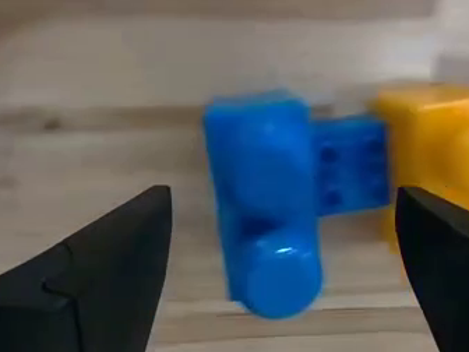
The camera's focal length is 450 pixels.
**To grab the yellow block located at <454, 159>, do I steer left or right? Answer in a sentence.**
To reach the yellow block located at <454, 159>, the hand has to go right.

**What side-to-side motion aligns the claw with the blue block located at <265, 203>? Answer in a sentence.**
The lateral offset of the blue block located at <265, 203> from the gripper fingertips is 0.2 inches left.

